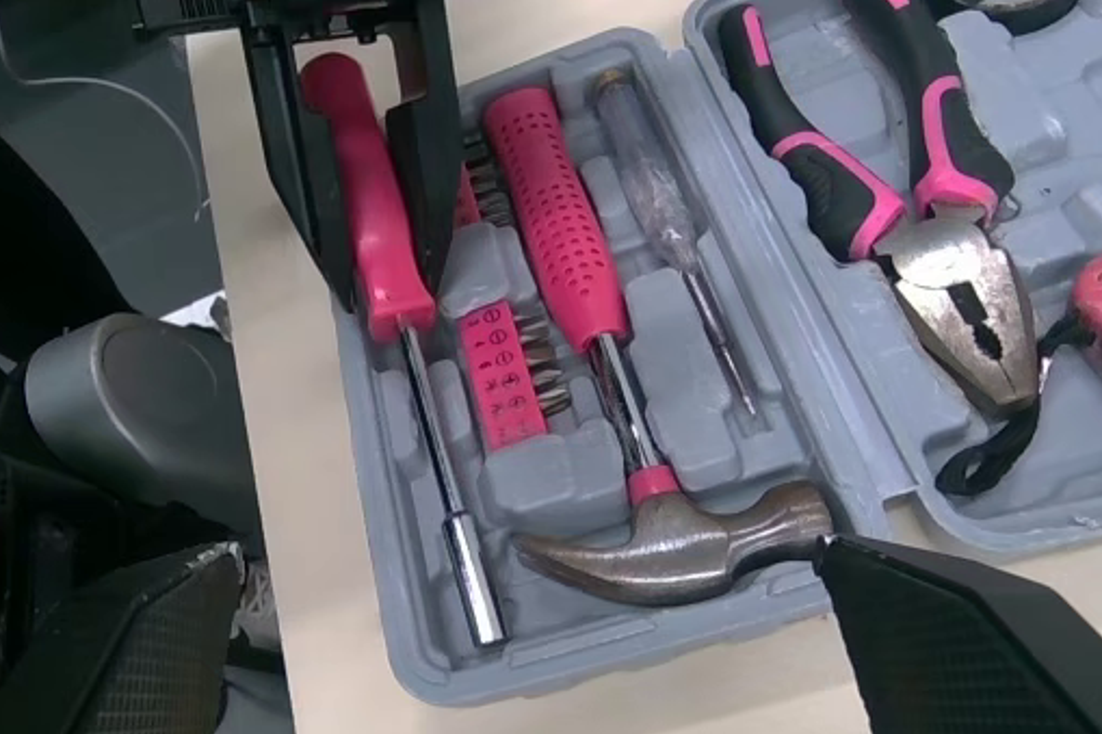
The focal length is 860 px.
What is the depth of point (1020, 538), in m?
0.181
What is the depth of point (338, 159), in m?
0.226
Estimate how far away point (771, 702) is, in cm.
19.2
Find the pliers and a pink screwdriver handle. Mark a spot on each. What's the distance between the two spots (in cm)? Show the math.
Pliers: at (960, 293), depth ≈ 20.7 cm
Pink screwdriver handle: at (397, 297), depth ≈ 22.5 cm
Offset in the image plane ≈ 13.9 cm
Depth offset = 22.5 − 20.7 = 1.8 cm
Distance = √(offset in the image plane² + depth offset²) = √(13.9² + 1.8²) = 14.0 cm
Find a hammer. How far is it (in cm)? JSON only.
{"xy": [687, 553], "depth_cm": 20.0}
